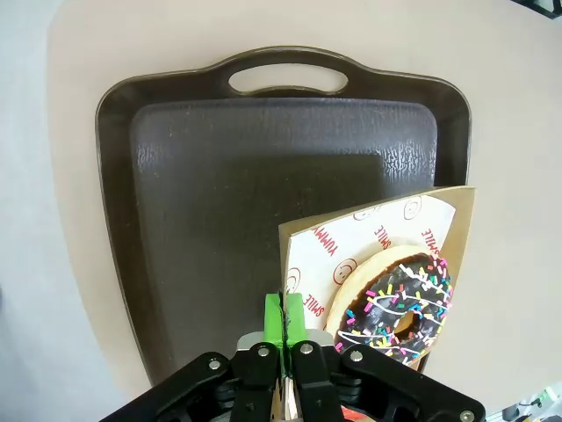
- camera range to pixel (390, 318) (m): 0.159
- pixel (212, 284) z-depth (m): 0.271
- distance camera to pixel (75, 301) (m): 0.279
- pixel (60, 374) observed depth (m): 0.313
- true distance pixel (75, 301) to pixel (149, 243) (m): 0.125
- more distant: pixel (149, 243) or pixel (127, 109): pixel (149, 243)
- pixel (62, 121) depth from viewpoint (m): 0.224
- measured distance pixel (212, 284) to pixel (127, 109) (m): 0.162
